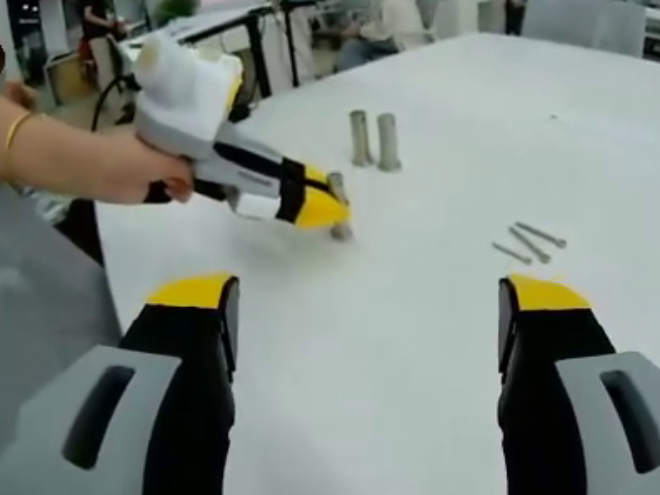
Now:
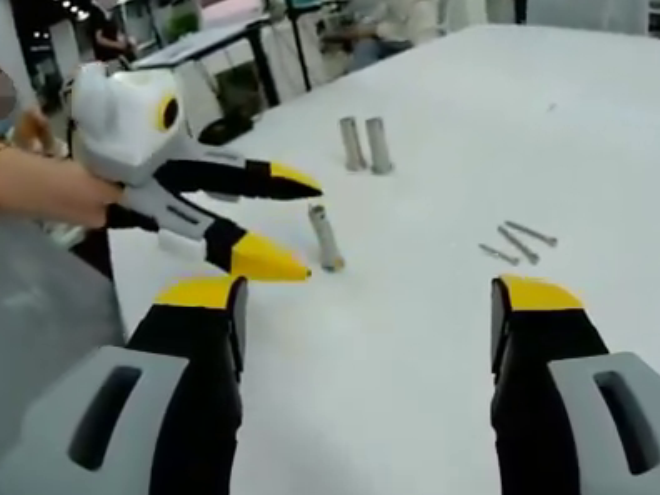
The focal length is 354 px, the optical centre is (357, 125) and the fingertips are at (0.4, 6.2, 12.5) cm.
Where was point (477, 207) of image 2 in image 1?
[483, 208]
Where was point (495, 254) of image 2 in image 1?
[508, 253]
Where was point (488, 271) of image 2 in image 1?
[499, 269]
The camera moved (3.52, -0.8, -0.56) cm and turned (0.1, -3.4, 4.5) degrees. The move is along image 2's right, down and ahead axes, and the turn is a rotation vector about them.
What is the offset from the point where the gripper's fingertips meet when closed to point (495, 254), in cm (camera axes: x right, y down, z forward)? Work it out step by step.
In image 1: (508, 253)
Lens distortion: too large to triangulate
Estimated depth ≈ 25.6 cm
Right of the camera ≈ 11.1 cm
Down from the camera ≈ 10.3 cm
Offset = (right, down, depth) − fingertips = (11.1, 10.3, 25.6) − (0.4, 6.2, 12.5) = (10.7, 4.1, 13.1) cm
Is that point where the fingertips would close? no
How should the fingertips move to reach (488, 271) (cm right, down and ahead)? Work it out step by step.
In image 1: (499, 269)
Lens distortion: too large to triangulate
Estimated depth ≈ 24.2 cm
Right of the camera ≈ 10.1 cm
Down from the camera ≈ 11.2 cm
Offset = (right, down, depth) − fingertips = (10.1, 11.2, 24.2) − (0.4, 6.2, 12.5) = (9.7, 5.0, 11.7) cm
Is that point where the fingertips would close? no
